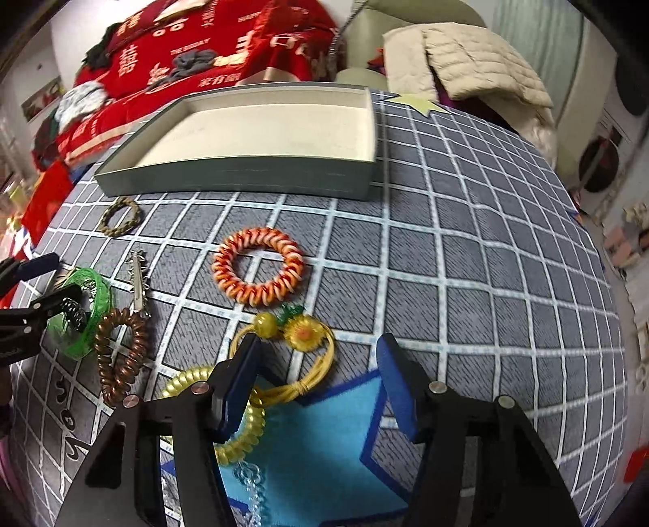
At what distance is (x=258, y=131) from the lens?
0.24 m

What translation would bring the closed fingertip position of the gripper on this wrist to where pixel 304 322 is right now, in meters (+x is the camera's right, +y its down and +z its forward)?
(-0.008, -0.014, -0.005)

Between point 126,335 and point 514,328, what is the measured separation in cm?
25.6

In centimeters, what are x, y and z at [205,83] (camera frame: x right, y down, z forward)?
(-48.1, -82.6, 74.5)

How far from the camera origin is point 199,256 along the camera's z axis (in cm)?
15.5

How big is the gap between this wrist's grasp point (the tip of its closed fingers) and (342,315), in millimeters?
20

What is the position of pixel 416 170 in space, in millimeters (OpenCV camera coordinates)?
(93, -100, 205)

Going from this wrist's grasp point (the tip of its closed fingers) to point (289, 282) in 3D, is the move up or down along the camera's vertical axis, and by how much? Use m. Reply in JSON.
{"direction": "up", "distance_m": 0.034}

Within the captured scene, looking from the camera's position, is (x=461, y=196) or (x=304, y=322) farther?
(x=461, y=196)

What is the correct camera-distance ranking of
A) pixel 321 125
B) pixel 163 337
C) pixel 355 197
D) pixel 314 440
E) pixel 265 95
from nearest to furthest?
pixel 314 440
pixel 163 337
pixel 355 197
pixel 321 125
pixel 265 95

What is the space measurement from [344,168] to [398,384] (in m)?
0.14

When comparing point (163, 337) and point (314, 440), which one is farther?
point (163, 337)

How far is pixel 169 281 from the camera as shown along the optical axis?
0.14 metres

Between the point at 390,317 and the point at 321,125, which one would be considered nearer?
the point at 390,317

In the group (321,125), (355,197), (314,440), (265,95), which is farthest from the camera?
(265,95)

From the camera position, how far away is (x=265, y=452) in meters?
0.10

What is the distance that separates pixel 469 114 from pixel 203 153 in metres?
0.43

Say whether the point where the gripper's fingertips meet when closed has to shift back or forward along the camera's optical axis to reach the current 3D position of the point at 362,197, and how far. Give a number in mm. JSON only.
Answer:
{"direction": "forward", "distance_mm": 47}

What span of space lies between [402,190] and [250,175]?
122mm

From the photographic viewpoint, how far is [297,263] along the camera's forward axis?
0.14m

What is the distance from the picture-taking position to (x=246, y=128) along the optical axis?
0.810 feet

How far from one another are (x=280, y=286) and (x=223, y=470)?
10.4cm

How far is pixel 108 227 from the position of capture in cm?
17.5

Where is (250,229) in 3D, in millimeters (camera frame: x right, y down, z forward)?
(-43, -30, 154)

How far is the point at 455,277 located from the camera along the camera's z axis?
146 millimetres

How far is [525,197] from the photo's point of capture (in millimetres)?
199

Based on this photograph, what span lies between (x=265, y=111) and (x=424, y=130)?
0.21 m
